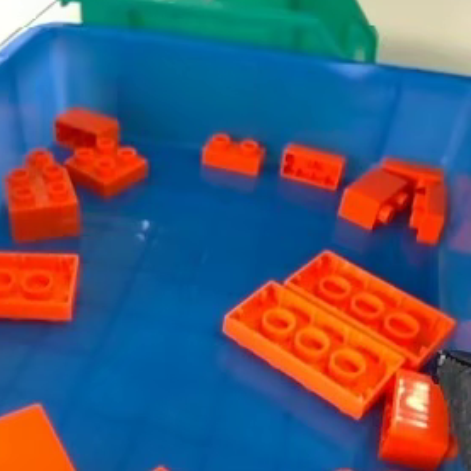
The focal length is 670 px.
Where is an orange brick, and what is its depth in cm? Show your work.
Location: (298, 335)
Edge pixels: (246, 300), (383, 390)
Span in the image = √((383 − 246)² + (390 − 300)²) = 164 px
Actual span ≈ 5.9 cm
Distance = focal length × actual span / span in the image = 670 × 5.9 / 164 = 24.1 cm
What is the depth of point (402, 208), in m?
0.305
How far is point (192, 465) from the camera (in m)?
0.212
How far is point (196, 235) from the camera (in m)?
0.296
